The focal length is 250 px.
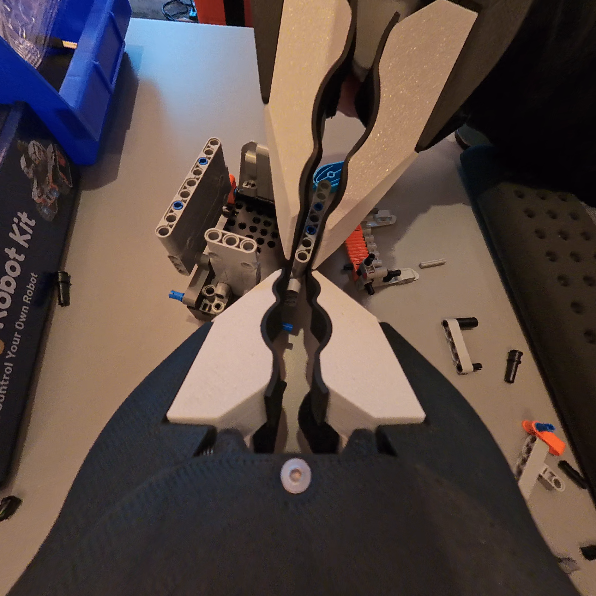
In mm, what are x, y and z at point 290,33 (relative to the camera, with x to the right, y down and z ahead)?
(-3, -94, 91)

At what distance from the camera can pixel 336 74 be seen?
96 mm

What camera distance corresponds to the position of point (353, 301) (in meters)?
0.106

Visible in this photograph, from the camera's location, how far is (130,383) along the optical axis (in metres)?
0.160

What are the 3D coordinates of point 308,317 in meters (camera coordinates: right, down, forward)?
(0.008, 0.015, 0.187)

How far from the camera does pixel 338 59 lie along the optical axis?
3.61 inches

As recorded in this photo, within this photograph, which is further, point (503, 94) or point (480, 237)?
point (480, 237)

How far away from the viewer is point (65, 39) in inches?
10.85

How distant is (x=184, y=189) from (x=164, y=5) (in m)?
2.576

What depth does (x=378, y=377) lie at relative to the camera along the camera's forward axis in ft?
0.240

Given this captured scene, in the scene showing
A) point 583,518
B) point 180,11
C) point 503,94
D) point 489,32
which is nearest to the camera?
point 489,32

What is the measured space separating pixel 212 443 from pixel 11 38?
36.0 cm

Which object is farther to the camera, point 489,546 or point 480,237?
point 480,237

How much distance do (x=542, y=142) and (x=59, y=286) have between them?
386 millimetres

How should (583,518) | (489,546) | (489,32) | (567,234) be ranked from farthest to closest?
(567,234), (583,518), (489,32), (489,546)

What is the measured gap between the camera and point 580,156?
20.9 cm

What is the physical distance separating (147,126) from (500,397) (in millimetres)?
379

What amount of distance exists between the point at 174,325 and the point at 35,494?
0.109 m

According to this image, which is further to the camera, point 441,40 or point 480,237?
point 480,237

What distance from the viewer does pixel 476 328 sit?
19.6 cm

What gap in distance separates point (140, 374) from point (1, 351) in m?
0.067

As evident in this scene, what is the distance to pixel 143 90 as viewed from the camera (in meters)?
0.268

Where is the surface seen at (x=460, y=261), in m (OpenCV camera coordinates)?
(0.140, -0.030, 0.219)
